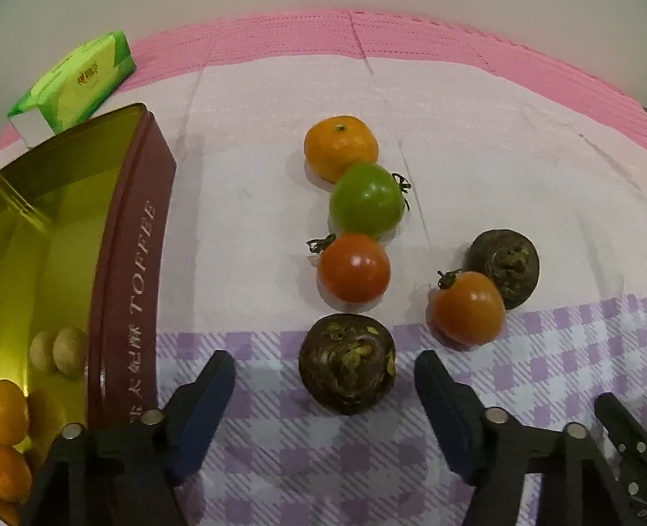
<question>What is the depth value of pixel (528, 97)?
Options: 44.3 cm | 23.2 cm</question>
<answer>23.2 cm</answer>
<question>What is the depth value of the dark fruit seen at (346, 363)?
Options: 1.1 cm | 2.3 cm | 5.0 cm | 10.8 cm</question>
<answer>10.8 cm</answer>
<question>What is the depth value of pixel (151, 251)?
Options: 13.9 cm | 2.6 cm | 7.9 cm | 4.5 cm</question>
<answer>13.9 cm</answer>
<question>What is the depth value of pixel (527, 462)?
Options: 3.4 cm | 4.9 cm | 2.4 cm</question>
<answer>4.9 cm</answer>
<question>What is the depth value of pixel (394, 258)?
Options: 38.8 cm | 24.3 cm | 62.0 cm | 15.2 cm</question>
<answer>15.2 cm</answer>
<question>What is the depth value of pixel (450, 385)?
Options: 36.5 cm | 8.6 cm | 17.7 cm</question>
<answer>8.6 cm</answer>
